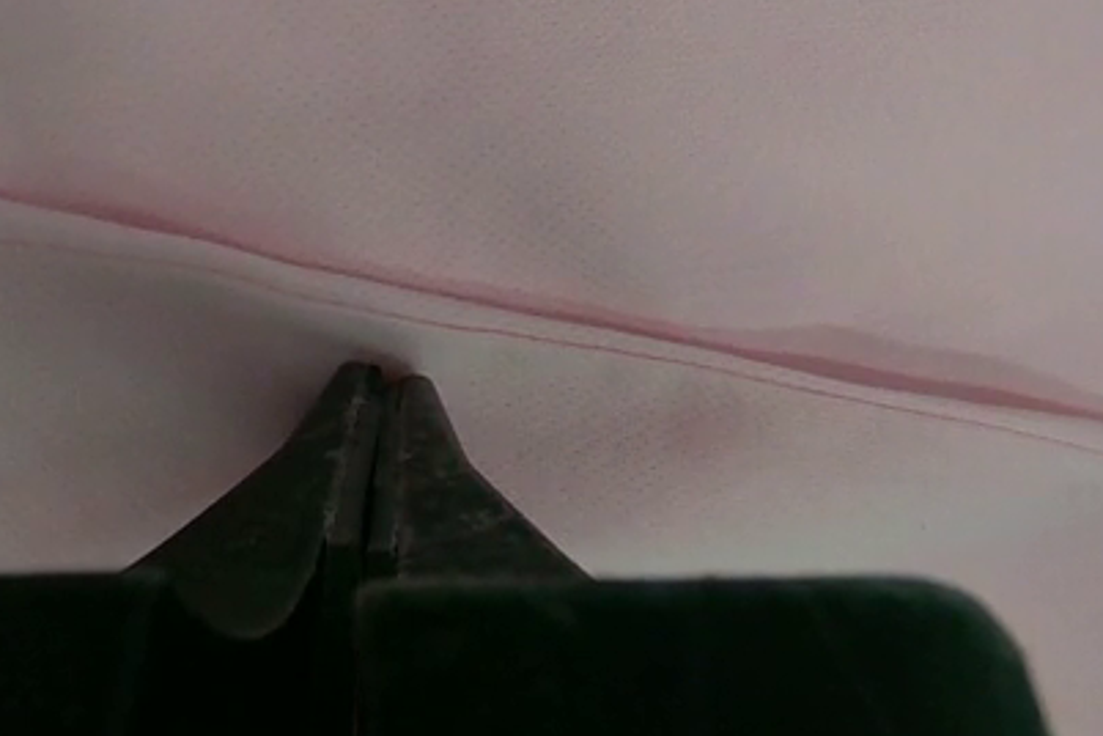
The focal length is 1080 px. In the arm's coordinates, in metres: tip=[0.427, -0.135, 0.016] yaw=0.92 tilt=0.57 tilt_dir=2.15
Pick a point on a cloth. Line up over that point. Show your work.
Cloth: at (714, 34)
Going straight down, the gripper lands at: (387, 379)
Error right in the picture ≈ 0.044 m
Error up in the picture ≈ 0.048 m
Picture right, in the arm's axes = (cos(yaw), sin(yaw)) = (cos(0.92), sin(0.92)) = (0.606, 0.796)
Picture up, in the arm's axes = (-sin(yaw), cos(yaw)) = (-0.796, 0.606)
Move = error right × picture right + error up × picture up = 0.044 × (0.606, 0.796) + 0.048 × (-0.796, 0.606) = (-0.012, 0.064) m
Target = tip + move = (0.427, -0.135) + (-0.012, 0.064) = (0.415, -0.071) m
Distance to move = √((-0.012)² + 0.064²) = 0.065 m
Lined up to begin with (within 0.02 m)? 0.065 ≥ 0.02, so no
